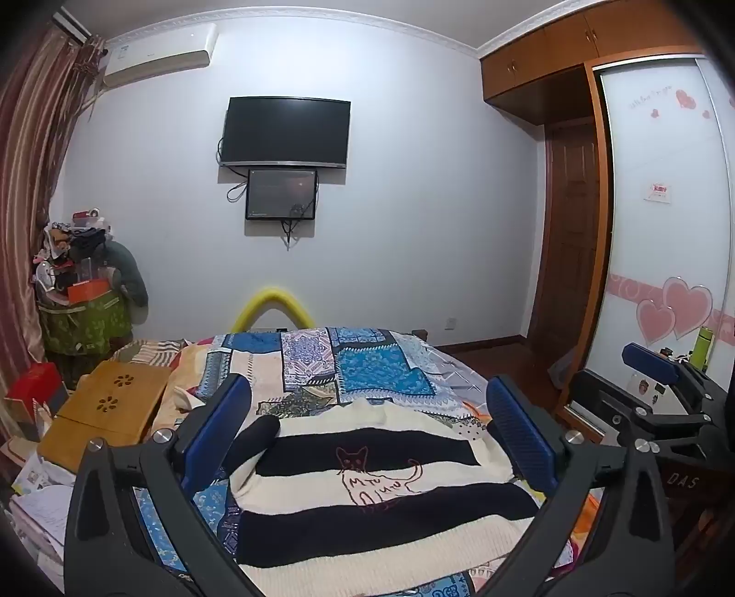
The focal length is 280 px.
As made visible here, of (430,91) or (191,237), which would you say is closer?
(191,237)

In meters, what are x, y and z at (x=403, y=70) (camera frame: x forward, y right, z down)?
(1.486, 0.252, -1.571)

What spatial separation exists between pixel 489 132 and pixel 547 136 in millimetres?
675

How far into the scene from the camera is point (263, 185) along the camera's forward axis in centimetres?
139.8

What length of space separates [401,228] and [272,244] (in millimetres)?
814

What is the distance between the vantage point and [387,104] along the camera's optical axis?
1.533 metres

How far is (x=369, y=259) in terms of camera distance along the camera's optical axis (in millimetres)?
1775

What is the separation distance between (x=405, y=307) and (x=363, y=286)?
0.350 metres

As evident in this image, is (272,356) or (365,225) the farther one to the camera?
(365,225)

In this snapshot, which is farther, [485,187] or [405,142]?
[485,187]

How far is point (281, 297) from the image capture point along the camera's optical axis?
1640 millimetres

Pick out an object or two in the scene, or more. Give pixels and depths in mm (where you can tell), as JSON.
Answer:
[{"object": "green bag", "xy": [82, 316]}, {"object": "TV", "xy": [285, 131], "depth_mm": 1344}, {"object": "patchwork bedspread", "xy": [367, 372], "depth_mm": 816}, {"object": "small knitted sweater", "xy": [367, 495], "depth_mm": 336}, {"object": "wooden lap table", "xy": [110, 413]}]

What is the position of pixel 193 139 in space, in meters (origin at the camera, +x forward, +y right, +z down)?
(1.246, -1.021, -0.928)

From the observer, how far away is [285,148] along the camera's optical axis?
1.374m

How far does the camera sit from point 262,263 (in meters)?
1.579

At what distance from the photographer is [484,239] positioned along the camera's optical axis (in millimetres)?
2015

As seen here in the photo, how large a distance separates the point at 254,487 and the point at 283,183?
1457mm

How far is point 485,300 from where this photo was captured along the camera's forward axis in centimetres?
216.5
